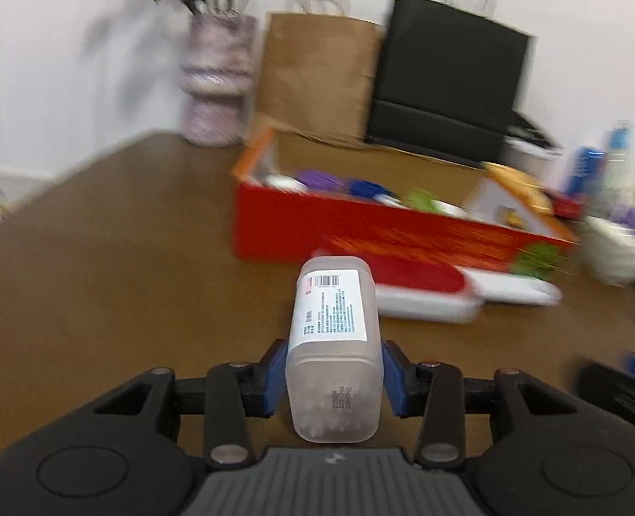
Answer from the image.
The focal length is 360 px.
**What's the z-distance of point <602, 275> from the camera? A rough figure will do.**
Approximately 41 centimeters

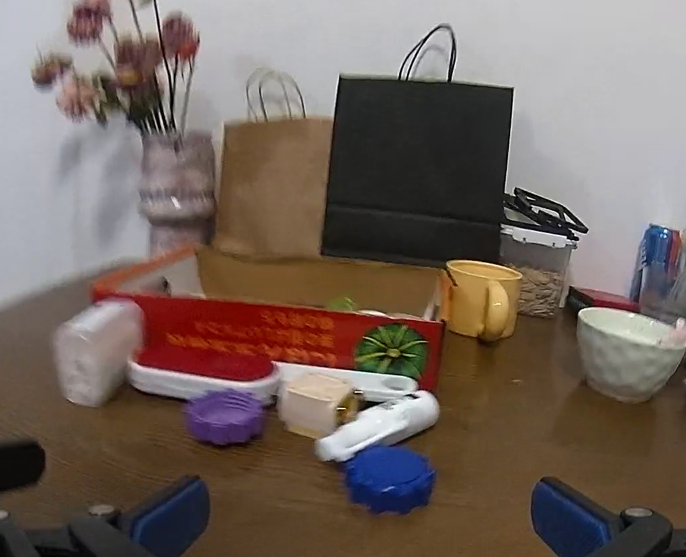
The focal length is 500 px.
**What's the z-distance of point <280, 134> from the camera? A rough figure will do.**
Approximately 78 centimeters

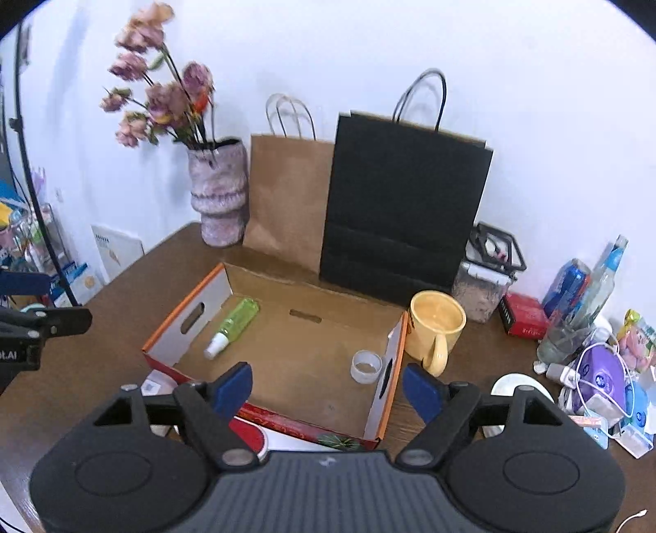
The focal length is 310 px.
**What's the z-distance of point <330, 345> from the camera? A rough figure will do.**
Approximately 49 centimeters

